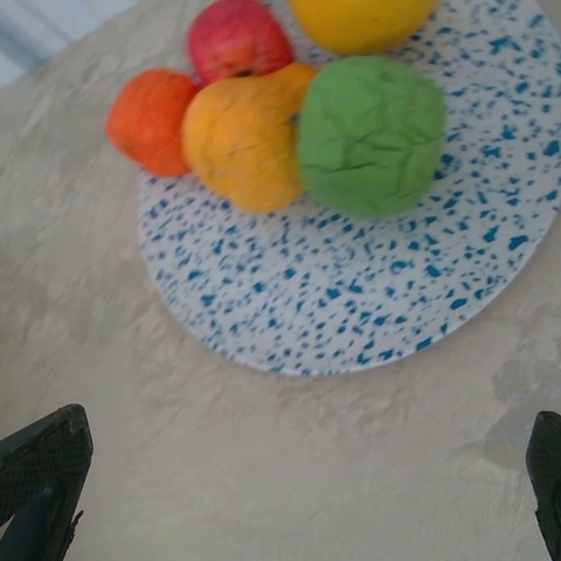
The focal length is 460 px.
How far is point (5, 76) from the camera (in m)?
0.415
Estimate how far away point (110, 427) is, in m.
0.281
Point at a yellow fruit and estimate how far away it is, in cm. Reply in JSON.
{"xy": [240, 122], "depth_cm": 21.0}
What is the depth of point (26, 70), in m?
0.413
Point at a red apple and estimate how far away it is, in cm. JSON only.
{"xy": [234, 40], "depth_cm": 23.6}
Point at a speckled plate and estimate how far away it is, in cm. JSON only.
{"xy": [306, 289], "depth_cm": 24.4}
